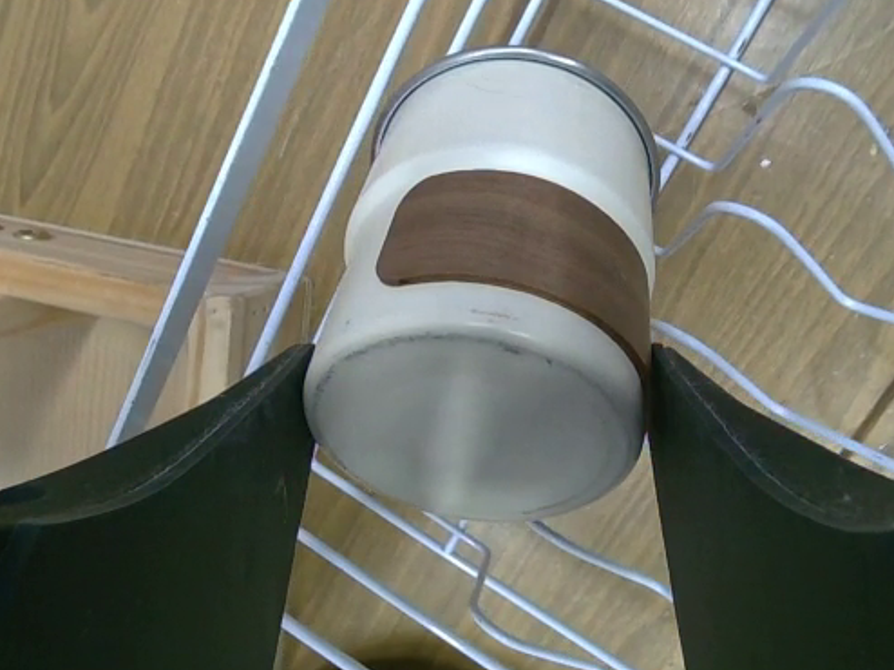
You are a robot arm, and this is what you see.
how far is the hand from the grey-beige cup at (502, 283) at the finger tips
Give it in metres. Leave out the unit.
0.035

